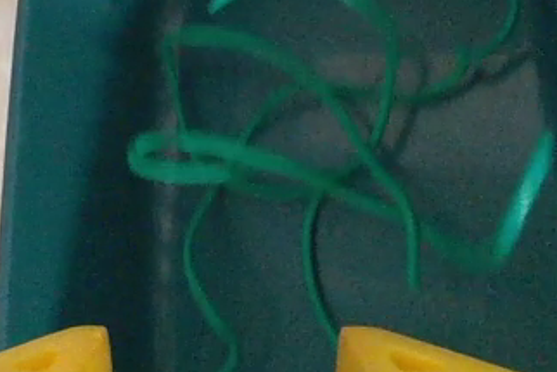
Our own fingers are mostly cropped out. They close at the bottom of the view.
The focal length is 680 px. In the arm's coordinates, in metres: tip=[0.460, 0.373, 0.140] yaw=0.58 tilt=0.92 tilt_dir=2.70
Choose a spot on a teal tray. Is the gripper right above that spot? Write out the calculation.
Teal tray: at (38, 115)
Going straight down, the gripper lands at: (464, 335)
Offset right in the image: about -0.111 m
Offset up in the image: about 0.068 m
Image right, in the arm's axes = (cos(yaw), sin(yaw)) = (cos(0.58), sin(0.58)) = (0.836, 0.548)
Image up, in the arm's axes = (-sin(yaw), cos(yaw)) = (-0.548, 0.836)
Move = offset right * image right + offset up * image up = -0.111 * (0.836, 0.548) + 0.068 * (-0.548, 0.836) = (-0.130, -0.004) m
Goal = tip + move = (0.460, 0.373) + (-0.130, -0.004) = (0.330, 0.369) m
Length of the move = sqrt((-0.130)^2 + (-0.004)^2) = 0.130 m
Lined up (within 0.02 m)? 0.130 >= 0.02, so no
